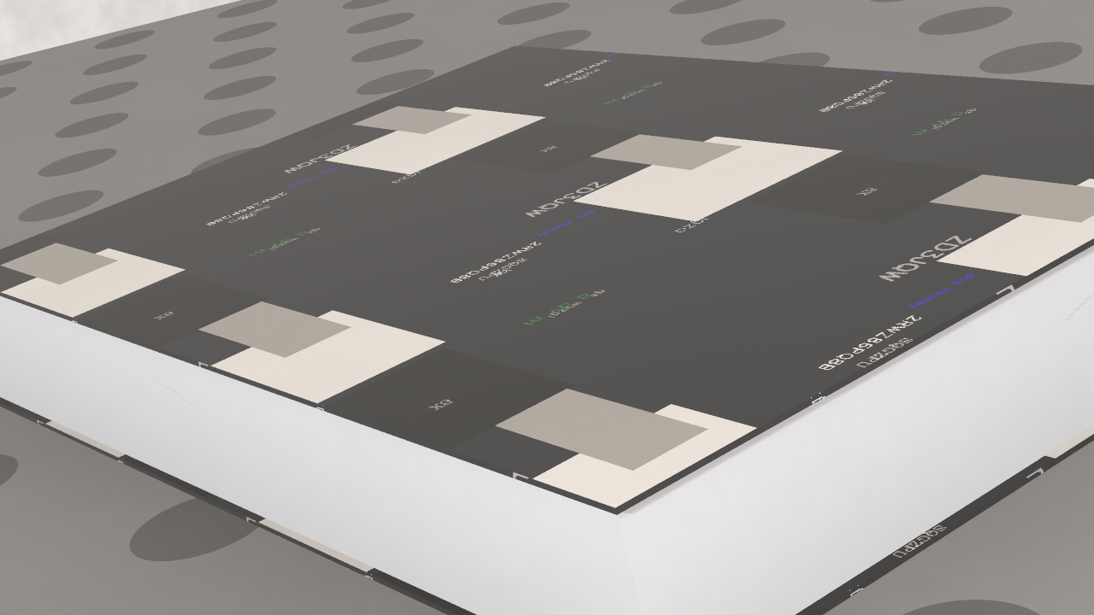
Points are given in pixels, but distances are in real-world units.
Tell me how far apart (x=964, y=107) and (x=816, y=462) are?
0.122 meters

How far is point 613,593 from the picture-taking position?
0.858 feet

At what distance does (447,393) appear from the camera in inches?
11.75

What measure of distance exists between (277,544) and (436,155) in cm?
11.7

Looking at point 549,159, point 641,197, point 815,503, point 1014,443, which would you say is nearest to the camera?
point 815,503

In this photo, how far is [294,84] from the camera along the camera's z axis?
0.672 meters

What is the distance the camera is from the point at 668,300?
1.030ft

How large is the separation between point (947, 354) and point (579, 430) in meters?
0.054

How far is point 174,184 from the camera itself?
0.455 metres

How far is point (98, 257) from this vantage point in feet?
1.352

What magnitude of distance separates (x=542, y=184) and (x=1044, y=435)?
0.122 m

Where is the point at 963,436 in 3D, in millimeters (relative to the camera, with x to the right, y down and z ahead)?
(59, 18, 290)

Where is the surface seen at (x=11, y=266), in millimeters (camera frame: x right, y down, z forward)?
(-110, -9, 421)

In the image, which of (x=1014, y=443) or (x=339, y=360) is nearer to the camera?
(x=1014, y=443)

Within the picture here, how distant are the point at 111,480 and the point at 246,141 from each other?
24.6 centimetres

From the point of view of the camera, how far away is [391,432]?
291 millimetres

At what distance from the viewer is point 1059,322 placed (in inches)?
11.76

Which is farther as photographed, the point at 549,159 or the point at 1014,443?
the point at 549,159

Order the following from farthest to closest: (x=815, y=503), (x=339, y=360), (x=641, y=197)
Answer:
(x=641, y=197) > (x=339, y=360) > (x=815, y=503)

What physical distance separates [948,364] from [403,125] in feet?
0.655

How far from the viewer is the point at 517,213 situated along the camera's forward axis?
14.76 inches

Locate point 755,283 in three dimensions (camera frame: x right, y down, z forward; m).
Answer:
(0.032, -0.004, 0.312)
